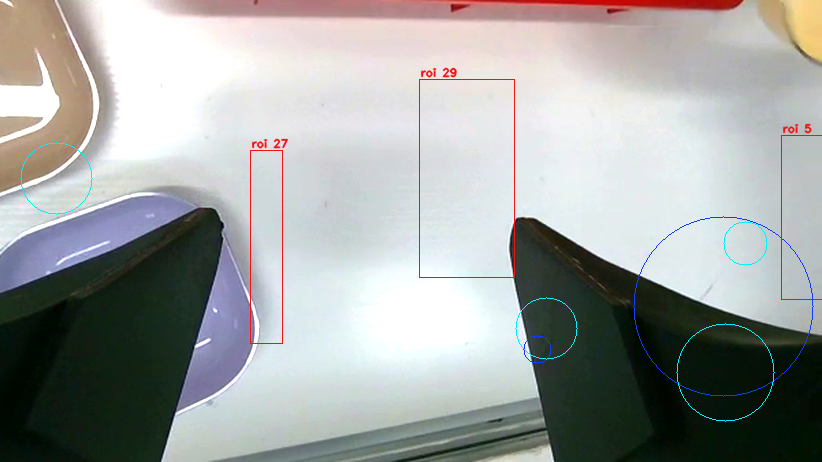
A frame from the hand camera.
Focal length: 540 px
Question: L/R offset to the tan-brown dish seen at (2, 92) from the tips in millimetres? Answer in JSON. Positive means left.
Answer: {"left_mm": 226}

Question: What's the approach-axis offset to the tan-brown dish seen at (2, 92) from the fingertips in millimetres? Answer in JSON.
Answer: {"value_mm": 153}

